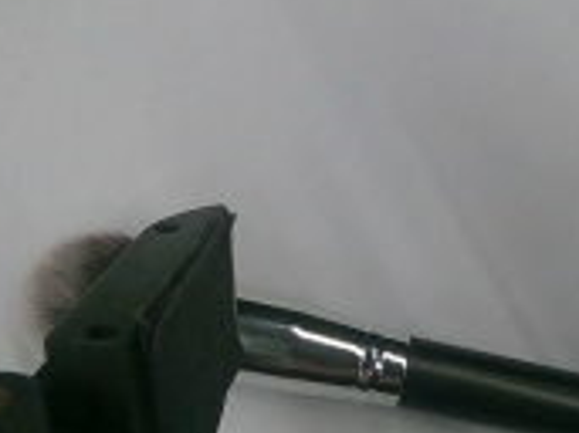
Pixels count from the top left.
depth to the makeup brush at (x=472, y=387):
16cm
d(the makeup brush at (x=472, y=387), the spot at pixel (x=536, y=89)):
9cm
the spot at pixel (x=309, y=400) distance from lens:
18cm
closer to camera (the spot at pixel (x=170, y=18) vs the spot at pixel (x=245, y=316)):
the spot at pixel (x=245, y=316)
estimated depth of the spot at pixel (x=536, y=89):
20cm
dist the spot at pixel (x=170, y=18) to the spot at pixel (x=164, y=377):
15cm
